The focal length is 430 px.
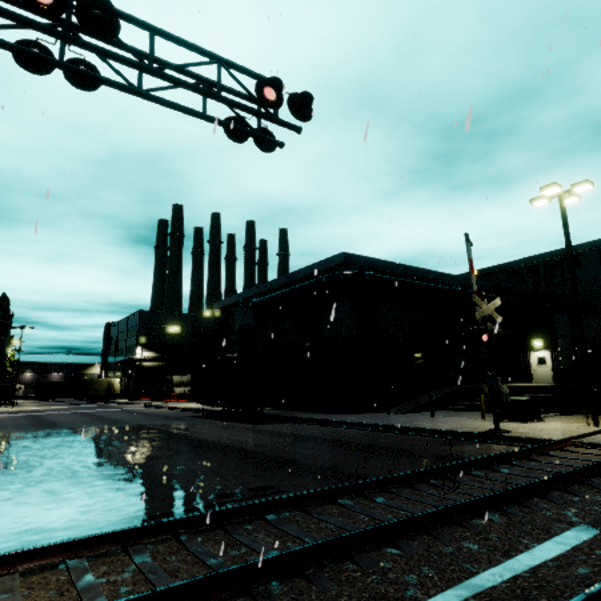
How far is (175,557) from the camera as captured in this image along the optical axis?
5539mm

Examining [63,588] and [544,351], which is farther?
[544,351]

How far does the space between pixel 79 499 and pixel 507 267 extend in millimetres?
51317

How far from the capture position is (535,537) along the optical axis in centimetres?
591

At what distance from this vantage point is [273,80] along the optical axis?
9.01m

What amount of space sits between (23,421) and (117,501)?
2884 cm

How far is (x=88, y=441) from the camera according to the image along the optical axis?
18.8 meters

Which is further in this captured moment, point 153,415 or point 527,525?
point 153,415

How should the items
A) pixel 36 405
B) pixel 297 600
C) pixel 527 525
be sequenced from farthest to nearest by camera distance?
pixel 36 405 → pixel 527 525 → pixel 297 600

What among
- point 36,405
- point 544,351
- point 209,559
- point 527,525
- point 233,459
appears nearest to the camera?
point 209,559

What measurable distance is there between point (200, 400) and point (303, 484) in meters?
23.0

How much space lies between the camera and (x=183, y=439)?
1874 cm

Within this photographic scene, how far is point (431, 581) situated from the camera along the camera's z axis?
4738 millimetres

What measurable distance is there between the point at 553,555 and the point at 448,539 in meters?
1.28

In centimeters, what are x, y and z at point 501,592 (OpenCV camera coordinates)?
(212, 304, 443)

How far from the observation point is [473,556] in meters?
5.33

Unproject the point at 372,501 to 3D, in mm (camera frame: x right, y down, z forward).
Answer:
(1322, 3615, 7716)

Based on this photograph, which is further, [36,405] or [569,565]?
[36,405]

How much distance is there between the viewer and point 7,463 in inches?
549

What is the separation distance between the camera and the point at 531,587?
4469 mm

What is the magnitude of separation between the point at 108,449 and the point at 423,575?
14.3m

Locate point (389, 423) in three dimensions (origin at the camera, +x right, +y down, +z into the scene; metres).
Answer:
(4.30, 5.80, 20.22)

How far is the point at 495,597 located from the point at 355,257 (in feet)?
84.6
